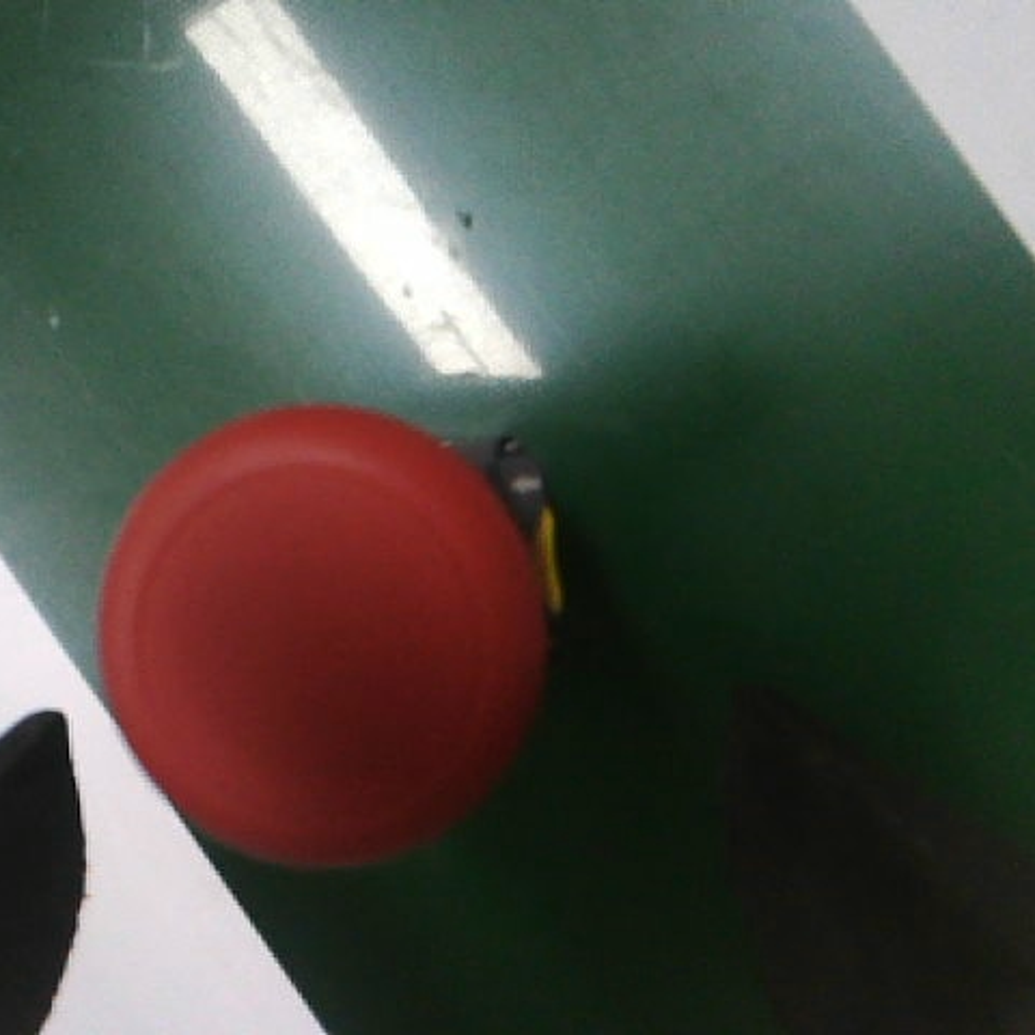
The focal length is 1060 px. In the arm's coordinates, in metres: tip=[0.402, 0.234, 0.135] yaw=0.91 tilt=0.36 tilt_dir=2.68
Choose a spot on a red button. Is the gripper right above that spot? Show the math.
Red button: at (322, 619)
Where the gripper would land: (417, 783)
Gap right in the image ≈ -0.007 m
Gap up in the image ≈ 0.021 m
Image right, in the arm's axes = (cos(yaw), sin(yaw)) = (cos(0.91), sin(0.91)) = (0.614, 0.790)
Image up, in the arm's axes = (-sin(yaw), cos(yaw)) = (-0.790, 0.614)
Move = gap right × image right + gap up × image up = -0.007 × (0.614, 0.790) + 0.021 × (-0.790, 0.614) = (-0.021, 0.007) m
New position = tip + move = (0.402, 0.234) + (-0.021, 0.007) = (0.381, 0.241) m
Length of the move = √((-0.021)² + 0.007²) = 0.022 m
Lined up (within 0.02 m)? 0.022 ≥ 0.02, so no
